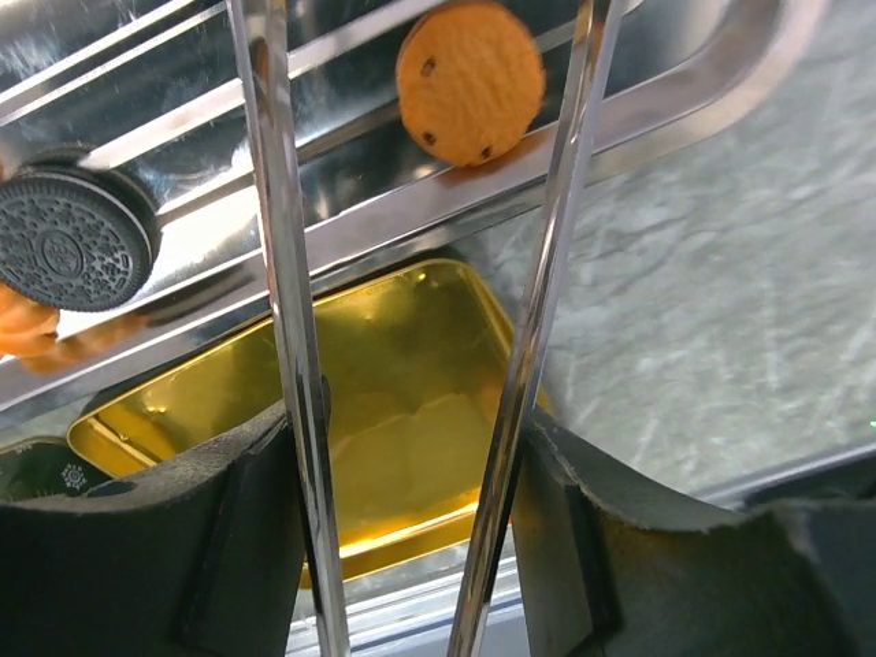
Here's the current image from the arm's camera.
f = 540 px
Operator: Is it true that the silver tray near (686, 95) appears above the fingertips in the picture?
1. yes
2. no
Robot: 1.
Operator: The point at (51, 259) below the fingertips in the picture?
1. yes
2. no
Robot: 2.
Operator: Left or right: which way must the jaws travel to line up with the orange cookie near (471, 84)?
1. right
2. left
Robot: 1.
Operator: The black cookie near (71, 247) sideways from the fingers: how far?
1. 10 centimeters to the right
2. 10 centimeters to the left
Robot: 2.
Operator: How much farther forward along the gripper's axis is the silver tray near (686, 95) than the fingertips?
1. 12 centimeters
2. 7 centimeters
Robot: 2.
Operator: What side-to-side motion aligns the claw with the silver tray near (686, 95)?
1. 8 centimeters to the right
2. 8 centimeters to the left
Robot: 1.
